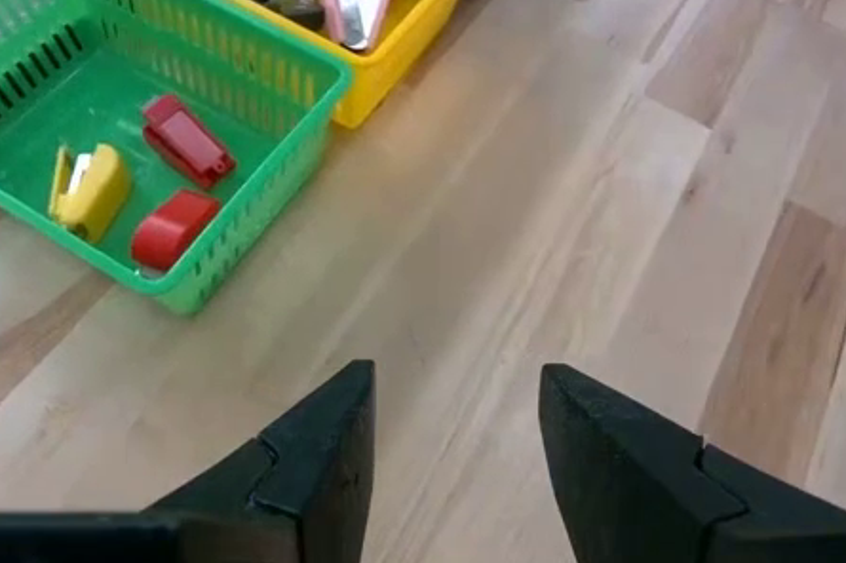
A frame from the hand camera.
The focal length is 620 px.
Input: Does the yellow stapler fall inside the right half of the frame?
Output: no
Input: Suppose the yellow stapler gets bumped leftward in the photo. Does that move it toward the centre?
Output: no
